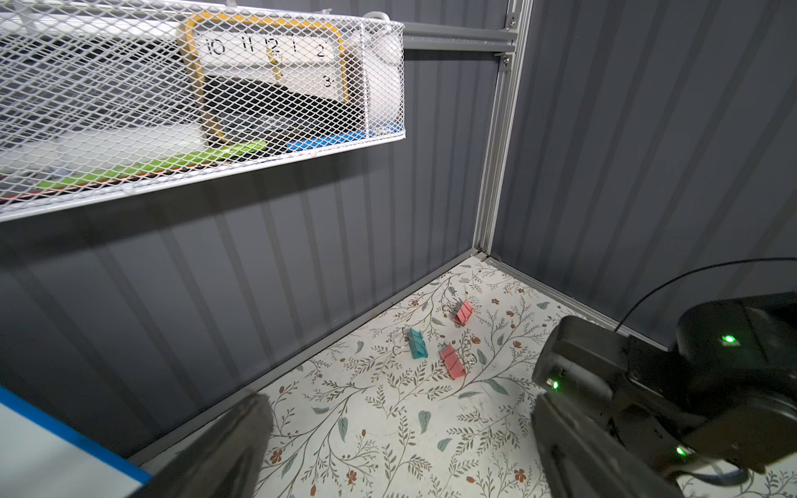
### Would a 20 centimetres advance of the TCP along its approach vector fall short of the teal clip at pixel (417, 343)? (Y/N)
Y

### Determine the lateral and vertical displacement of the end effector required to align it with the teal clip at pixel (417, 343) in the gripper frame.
Right 3.5 centimetres, down 28.0 centimetres

